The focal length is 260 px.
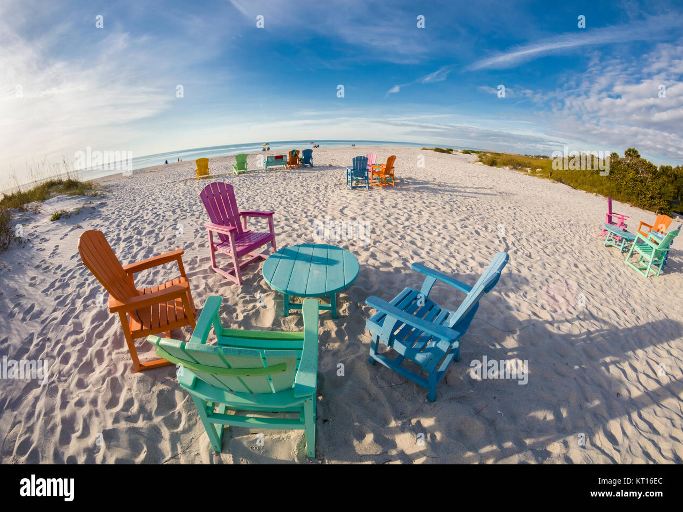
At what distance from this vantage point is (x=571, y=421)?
1976 mm

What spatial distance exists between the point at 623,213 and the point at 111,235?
596 inches

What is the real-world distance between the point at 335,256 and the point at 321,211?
11.5 feet

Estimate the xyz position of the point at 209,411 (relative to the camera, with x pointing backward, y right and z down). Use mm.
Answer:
(-1590, -790, 933)

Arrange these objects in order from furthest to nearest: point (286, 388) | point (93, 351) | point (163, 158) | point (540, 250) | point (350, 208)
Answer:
point (163, 158) > point (350, 208) > point (540, 250) > point (93, 351) > point (286, 388)

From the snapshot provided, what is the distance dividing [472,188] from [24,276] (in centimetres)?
1113

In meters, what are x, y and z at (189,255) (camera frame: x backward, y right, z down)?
(-4.07, -2.34, -0.02)

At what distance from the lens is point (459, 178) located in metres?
11.3

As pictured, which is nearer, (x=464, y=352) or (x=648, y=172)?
(x=464, y=352)

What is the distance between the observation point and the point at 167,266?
12.4ft

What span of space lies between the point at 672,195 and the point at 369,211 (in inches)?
546

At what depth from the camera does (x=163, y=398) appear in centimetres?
202

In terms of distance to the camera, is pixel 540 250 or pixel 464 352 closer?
pixel 464 352

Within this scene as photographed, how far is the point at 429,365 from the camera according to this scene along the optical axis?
1.93 metres

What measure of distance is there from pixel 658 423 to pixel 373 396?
7.34ft

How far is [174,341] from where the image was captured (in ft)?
3.74

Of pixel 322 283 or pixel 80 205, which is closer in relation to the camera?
pixel 322 283

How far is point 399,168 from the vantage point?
12.6 metres

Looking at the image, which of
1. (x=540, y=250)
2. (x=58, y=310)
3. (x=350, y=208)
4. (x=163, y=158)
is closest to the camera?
(x=58, y=310)

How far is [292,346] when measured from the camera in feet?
5.93

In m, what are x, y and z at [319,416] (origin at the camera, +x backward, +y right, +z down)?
(-1.92, -0.16, 1.16)

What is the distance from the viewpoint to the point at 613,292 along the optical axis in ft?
12.9

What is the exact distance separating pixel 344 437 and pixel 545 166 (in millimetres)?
20081
